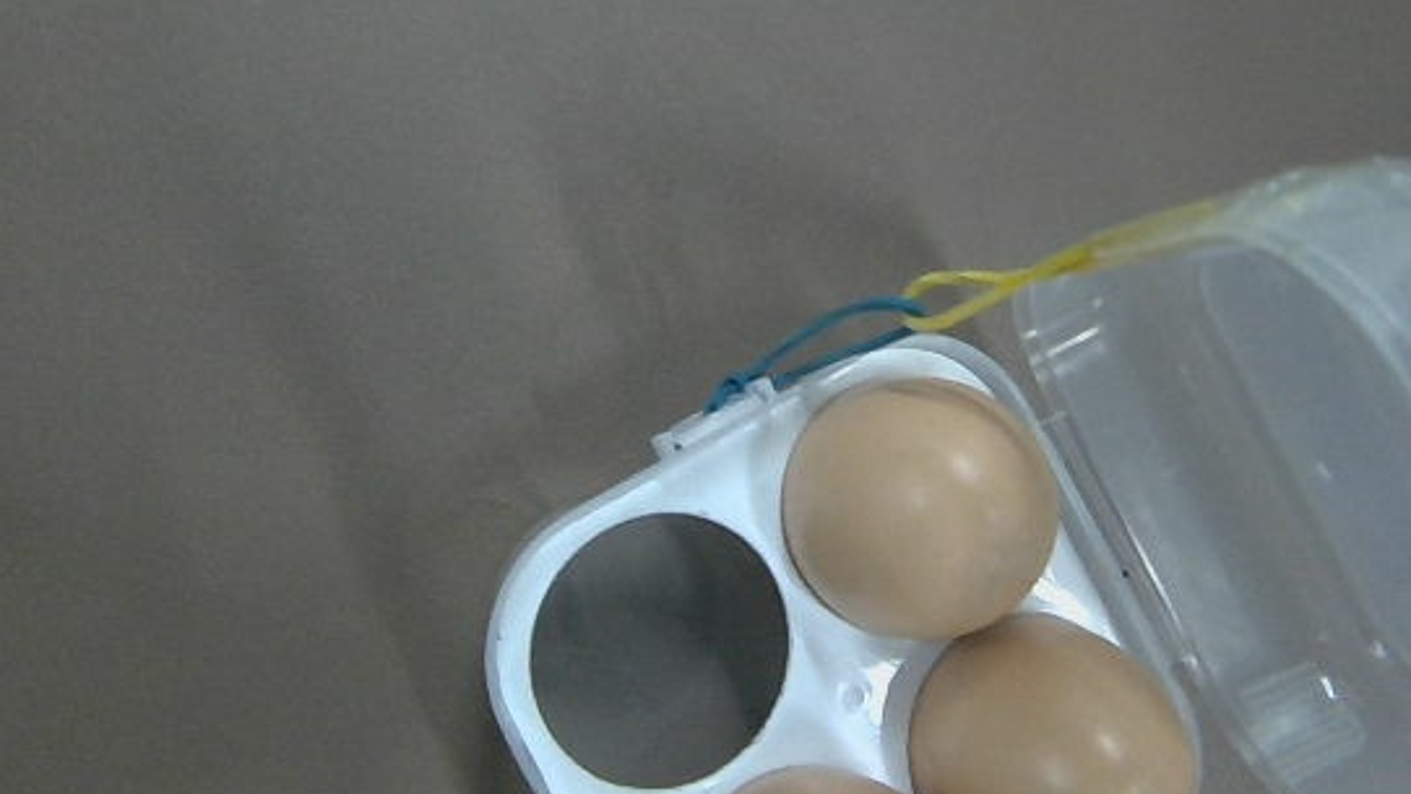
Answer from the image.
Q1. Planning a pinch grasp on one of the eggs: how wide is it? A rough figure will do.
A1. around 4 centimeters

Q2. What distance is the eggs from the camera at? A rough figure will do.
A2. around 18 centimeters

